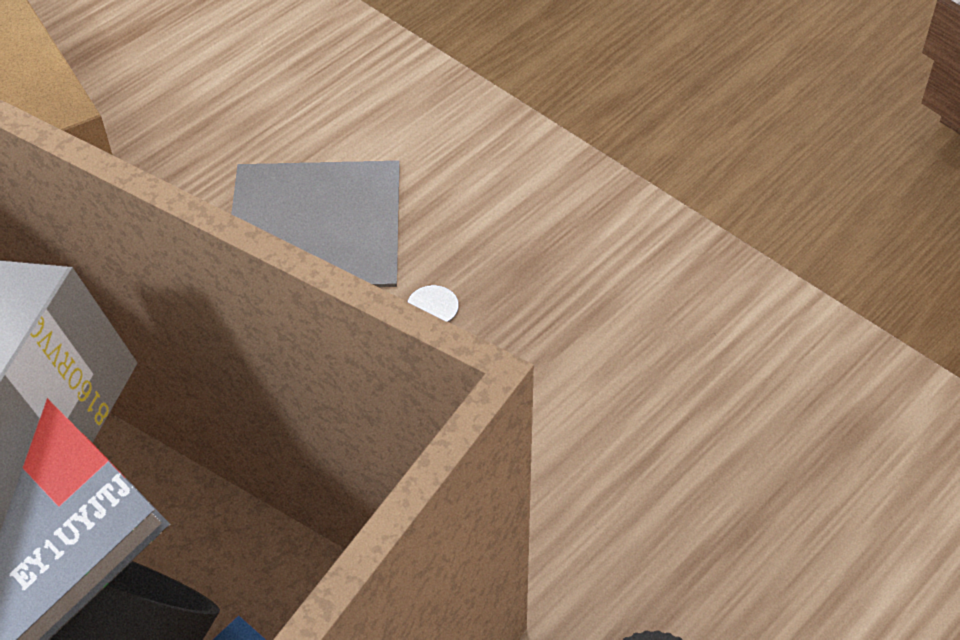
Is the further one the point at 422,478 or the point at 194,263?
the point at 194,263

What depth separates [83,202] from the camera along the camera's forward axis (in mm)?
499

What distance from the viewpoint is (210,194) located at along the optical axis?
711 mm

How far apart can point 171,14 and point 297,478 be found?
1.140 feet

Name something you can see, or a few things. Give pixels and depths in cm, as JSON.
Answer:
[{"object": "coin", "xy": [436, 301], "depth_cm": 66.3}]

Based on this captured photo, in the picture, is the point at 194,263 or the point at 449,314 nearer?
the point at 194,263

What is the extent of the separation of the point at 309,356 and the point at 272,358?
0.073 feet

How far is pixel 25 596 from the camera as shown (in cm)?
41.7

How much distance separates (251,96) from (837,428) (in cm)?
34.7

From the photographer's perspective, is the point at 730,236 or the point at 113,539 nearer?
the point at 113,539

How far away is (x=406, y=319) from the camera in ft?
1.444

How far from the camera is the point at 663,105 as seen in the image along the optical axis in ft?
6.437

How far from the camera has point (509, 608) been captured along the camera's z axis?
52.5 centimetres

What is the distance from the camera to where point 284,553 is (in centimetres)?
58.0

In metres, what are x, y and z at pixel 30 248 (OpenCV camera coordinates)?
(-0.172, -0.027, 0.552)

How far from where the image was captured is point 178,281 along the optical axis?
50.0 centimetres

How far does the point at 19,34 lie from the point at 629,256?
32.3 cm

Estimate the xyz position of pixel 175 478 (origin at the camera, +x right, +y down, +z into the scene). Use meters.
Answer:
(-0.127, 0.066, 0.603)
